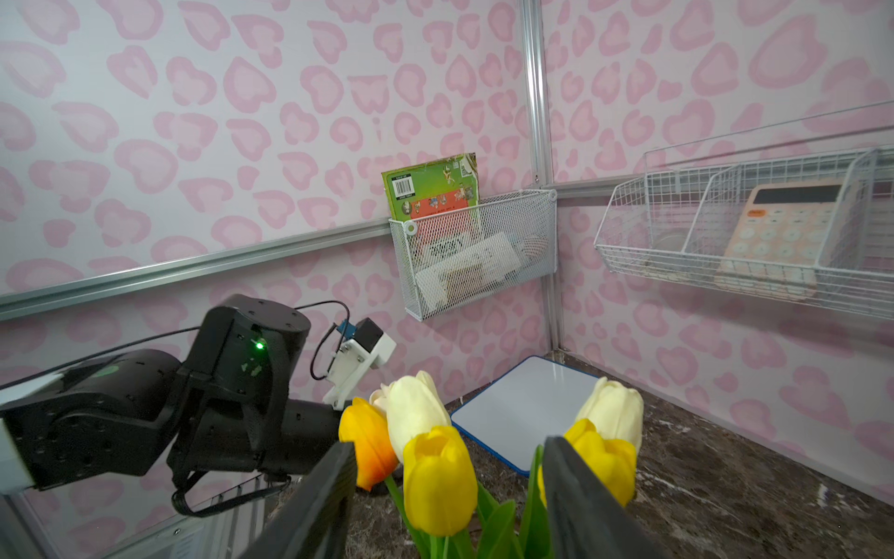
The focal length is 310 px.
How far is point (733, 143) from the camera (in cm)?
45.7
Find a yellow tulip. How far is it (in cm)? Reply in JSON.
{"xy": [439, 472], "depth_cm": 13.0}
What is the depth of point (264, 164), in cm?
53.2
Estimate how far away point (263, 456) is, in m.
0.242
